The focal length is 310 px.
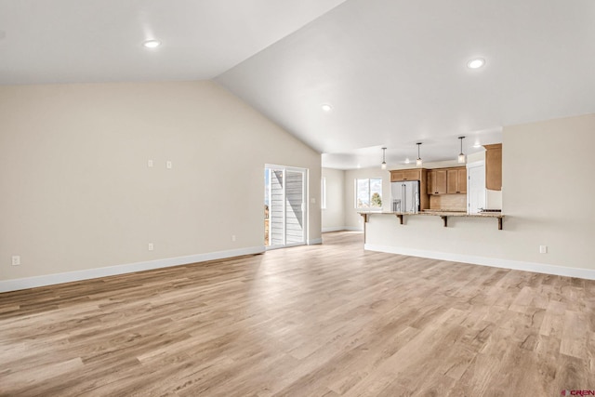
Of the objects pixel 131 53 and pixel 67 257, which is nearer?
pixel 131 53

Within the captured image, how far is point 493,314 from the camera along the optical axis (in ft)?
10.1

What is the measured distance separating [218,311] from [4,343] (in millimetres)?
1698

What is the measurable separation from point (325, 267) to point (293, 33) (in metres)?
3.56

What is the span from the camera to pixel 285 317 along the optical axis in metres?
3.02

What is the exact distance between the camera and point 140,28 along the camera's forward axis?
290cm

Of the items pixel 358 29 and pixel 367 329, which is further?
pixel 358 29

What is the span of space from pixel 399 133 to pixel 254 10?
3953 mm

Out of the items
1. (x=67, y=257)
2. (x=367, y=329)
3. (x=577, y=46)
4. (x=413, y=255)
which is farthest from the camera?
(x=413, y=255)

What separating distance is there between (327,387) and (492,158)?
5850 mm

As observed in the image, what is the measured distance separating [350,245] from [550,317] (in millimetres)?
4943

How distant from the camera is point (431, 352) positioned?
7.59 feet

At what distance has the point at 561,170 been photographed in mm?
4727

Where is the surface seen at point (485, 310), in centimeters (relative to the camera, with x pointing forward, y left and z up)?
(319, -192, -115)

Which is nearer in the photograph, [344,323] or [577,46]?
[344,323]

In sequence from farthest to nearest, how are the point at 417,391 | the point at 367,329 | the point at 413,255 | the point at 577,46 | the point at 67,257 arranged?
the point at 413,255
the point at 67,257
the point at 577,46
the point at 367,329
the point at 417,391

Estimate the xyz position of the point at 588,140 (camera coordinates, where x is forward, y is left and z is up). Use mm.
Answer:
(4516, -4219, 834)

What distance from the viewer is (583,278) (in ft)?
14.9

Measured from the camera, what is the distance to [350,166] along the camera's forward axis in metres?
11.4

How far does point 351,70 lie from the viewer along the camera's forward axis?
15.0ft

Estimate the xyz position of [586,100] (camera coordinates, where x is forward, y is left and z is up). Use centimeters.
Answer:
(425, -394, 133)

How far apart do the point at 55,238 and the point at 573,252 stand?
744 centimetres

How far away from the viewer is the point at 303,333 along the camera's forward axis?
8.71ft
